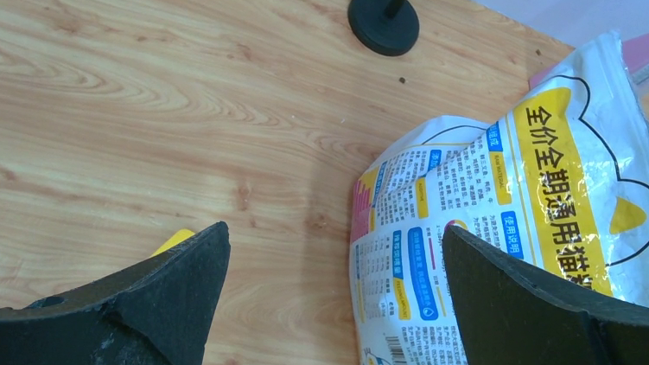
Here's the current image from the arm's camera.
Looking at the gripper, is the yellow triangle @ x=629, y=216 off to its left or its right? Right
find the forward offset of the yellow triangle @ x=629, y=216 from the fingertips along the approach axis 4.9 cm
